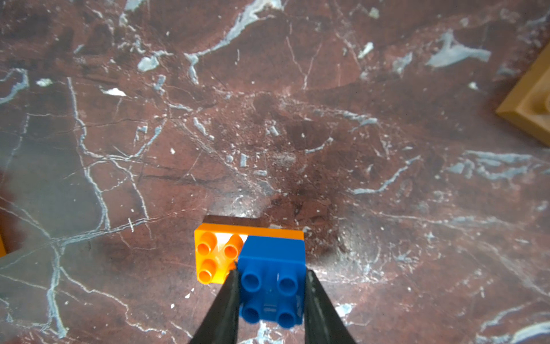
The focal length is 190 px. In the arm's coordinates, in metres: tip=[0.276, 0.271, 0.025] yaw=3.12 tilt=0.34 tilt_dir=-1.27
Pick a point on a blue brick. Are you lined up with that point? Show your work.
Blue brick: pixel (272, 252)
Where the gripper would land: (271, 279)
Gap right in the picture ≈ 0.001 m
Gap up in the picture ≈ 0.012 m
Picture right, in the arm's axes = (cos(yaw), sin(yaw)) = (cos(3.12), sin(3.12)) = (-1.000, 0.022)
Picture up, in the arm's axes = (-sin(yaw), cos(yaw)) = (-0.022, -1.000)
Move = gap right × picture right + gap up × picture up = 0.001 × (-1.000, 0.022) + 0.012 × (-0.022, -1.000) = (-0.001, -0.012) m
New position = tip + move = (0.276, 0.271) + (-0.001, -0.012) = (0.275, 0.259) m
Distance to move = √((-0.001)² + (-0.012)²) = 0.012 m
Lined up (within 0.02 m)? 0.012 < 0.02, so yes
